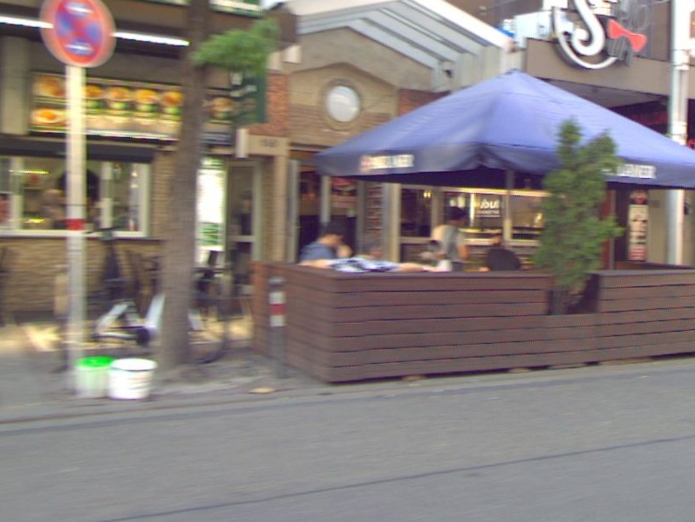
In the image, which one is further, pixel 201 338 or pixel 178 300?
pixel 201 338

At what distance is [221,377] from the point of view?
807 cm

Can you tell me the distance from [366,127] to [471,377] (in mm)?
4519

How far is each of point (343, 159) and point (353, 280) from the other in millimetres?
3469

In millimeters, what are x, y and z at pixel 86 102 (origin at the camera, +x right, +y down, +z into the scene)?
(-3431, -2021, 11634)

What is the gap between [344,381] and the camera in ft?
26.1

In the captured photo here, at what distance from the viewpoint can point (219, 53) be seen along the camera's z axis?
8248 mm

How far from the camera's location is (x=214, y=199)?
42.7ft

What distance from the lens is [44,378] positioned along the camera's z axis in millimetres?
7492

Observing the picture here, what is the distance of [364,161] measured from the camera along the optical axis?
1063cm

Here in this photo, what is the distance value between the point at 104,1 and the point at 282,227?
21.8 ft

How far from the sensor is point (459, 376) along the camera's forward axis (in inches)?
321

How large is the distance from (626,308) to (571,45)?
461cm

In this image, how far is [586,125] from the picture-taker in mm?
9956

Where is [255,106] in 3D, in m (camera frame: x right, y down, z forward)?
(-1.12, -1.84, 10.66)

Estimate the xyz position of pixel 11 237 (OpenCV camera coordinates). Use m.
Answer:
(-4.42, -0.30, 11.78)

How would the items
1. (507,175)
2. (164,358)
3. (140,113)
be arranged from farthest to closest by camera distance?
(507,175), (140,113), (164,358)

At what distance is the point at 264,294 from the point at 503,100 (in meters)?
3.50

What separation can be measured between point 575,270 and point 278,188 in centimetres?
547

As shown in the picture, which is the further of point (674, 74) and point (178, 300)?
point (674, 74)

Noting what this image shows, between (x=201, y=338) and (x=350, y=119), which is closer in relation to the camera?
(x=201, y=338)

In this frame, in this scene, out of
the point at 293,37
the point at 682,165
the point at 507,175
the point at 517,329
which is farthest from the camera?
the point at 507,175

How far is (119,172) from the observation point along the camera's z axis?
15526 mm
